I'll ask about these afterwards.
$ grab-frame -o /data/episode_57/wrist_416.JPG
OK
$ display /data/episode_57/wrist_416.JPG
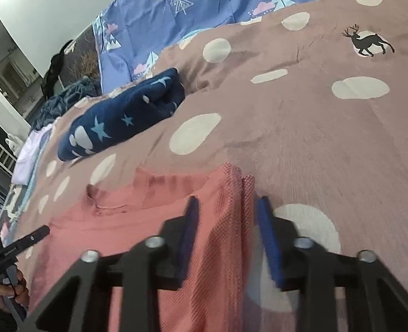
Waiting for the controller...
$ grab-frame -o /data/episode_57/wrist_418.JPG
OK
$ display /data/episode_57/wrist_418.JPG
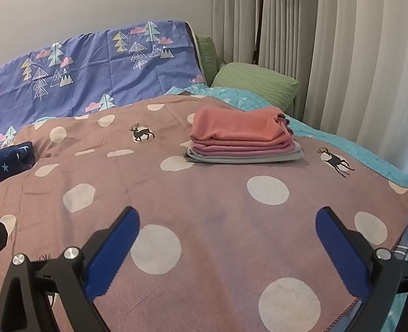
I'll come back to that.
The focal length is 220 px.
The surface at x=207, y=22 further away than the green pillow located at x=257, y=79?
yes
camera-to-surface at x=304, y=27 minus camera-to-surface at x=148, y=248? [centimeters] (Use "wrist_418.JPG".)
51.3
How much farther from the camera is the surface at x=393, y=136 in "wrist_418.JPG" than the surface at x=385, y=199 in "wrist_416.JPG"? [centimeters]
53.8
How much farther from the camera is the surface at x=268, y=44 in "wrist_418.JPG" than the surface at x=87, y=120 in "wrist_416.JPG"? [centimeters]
58.0
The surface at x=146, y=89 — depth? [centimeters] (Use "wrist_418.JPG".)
107.0
